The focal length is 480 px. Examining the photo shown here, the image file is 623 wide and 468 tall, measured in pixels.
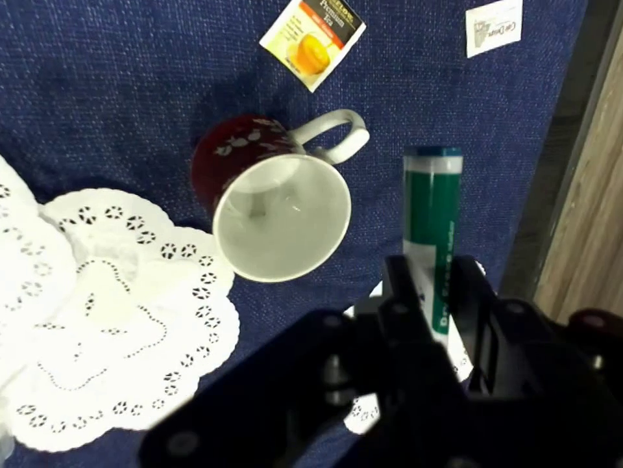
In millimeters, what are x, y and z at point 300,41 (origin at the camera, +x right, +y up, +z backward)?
(-8, 141, -353)

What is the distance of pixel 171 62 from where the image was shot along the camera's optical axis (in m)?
0.330

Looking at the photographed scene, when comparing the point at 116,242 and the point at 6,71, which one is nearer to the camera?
the point at 6,71

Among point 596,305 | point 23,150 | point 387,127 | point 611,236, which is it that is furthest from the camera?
point 596,305

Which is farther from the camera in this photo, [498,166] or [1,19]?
[498,166]

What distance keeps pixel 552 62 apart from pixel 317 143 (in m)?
0.251

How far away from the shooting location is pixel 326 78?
0.376 metres

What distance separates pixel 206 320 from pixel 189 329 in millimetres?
17

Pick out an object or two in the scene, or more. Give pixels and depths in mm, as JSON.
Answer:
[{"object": "maroon mug", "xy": [237, 155], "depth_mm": 318}]

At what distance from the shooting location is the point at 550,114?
0.483m

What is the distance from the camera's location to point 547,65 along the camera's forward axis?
45.0 centimetres

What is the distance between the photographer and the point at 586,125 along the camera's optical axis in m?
1.824

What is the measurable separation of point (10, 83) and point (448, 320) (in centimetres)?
29.9

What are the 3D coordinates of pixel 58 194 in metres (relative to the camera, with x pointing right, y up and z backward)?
(-0.178, 0.028, -0.349)

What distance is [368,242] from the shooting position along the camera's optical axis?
0.477 meters

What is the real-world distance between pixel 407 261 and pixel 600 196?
231.0 centimetres

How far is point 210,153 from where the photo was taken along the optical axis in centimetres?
34.8

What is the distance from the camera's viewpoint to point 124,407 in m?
0.463
